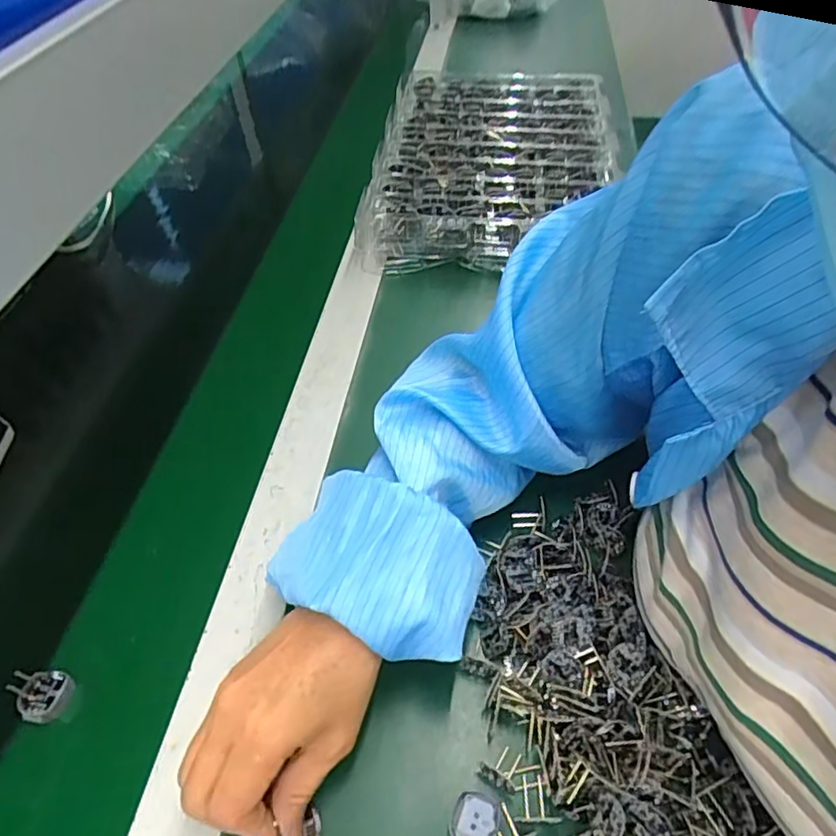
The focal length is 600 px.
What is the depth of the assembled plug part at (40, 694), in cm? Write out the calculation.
Edge pixels: (5, 687), (75, 687)
Physical span ≈ 4.3 cm
Apparent span = 75 - 5 = 70 px
Distance = focal length * physical span / apparent span = 600 * 4.3 / 70 = 36.9 cm
